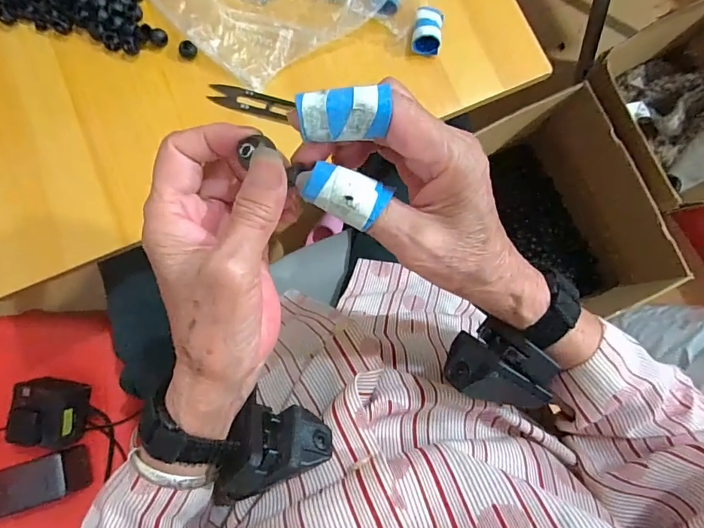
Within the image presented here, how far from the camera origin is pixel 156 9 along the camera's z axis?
1.433 ft

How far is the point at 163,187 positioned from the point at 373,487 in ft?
0.583

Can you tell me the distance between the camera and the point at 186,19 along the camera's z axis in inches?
17.30

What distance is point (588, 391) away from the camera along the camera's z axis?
0.849 feet

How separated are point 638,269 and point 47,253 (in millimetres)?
852

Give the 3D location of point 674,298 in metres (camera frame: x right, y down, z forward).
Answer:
(0.683, 0.073, 0.937)

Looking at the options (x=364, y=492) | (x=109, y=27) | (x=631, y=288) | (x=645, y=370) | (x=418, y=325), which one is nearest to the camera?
(x=364, y=492)

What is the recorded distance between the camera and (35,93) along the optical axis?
426 mm

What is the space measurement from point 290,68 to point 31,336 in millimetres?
526

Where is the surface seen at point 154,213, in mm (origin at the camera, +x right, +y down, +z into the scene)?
(-90, -23, 195)

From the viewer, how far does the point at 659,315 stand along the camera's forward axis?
77.1 centimetres

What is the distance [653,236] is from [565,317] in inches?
23.36

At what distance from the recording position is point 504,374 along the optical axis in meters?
0.229

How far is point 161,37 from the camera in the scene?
16.80 inches

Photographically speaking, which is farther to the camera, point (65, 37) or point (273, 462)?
point (65, 37)

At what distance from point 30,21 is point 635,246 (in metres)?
0.889

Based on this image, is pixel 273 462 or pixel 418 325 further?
pixel 418 325

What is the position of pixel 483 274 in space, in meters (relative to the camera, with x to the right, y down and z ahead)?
(0.064, 0.005, 0.212)

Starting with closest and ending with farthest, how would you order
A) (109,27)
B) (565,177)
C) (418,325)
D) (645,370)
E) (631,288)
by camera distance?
(645,370) < (418,325) < (109,27) < (631,288) < (565,177)

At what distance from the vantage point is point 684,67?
82.2 centimetres

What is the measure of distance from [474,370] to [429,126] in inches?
5.04

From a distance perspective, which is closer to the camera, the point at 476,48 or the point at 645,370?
the point at 645,370

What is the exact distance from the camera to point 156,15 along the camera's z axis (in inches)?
17.17
